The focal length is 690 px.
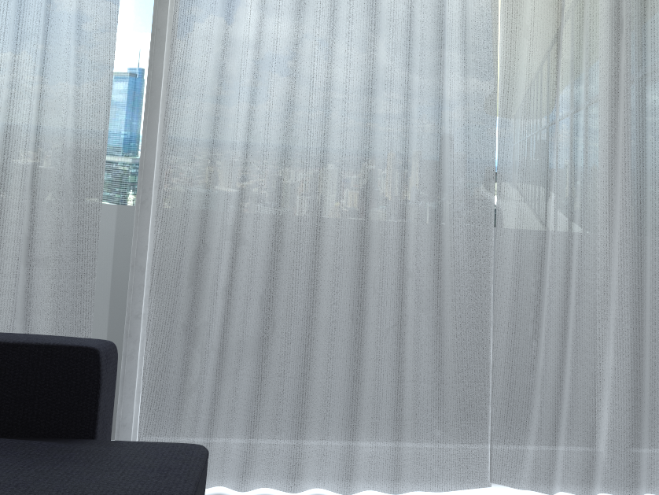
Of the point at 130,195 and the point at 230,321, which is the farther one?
the point at 130,195

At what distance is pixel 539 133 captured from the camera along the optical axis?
2335mm

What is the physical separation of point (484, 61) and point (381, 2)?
1.35ft

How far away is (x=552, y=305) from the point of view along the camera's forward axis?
2353 millimetres

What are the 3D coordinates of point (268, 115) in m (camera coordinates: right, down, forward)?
(-0.21, -0.44, 2.32)

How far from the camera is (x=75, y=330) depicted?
88.8 inches

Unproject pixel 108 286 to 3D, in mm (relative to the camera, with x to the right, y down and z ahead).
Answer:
(-740, 126, 2372)

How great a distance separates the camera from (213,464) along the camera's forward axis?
223 cm

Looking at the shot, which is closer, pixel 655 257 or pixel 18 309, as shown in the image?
pixel 18 309

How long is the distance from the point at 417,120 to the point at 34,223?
129 cm

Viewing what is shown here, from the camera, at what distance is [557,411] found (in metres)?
2.30

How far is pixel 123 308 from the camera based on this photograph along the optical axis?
2.37 meters

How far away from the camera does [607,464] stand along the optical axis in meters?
2.35

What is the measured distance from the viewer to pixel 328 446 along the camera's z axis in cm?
228

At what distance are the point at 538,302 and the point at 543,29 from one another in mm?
950

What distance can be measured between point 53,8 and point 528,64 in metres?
1.62

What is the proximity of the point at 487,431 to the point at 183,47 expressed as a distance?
5.25 ft

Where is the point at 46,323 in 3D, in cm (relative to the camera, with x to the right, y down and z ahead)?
(-89, 23, 225)

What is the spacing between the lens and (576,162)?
234 cm

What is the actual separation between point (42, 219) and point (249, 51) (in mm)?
856
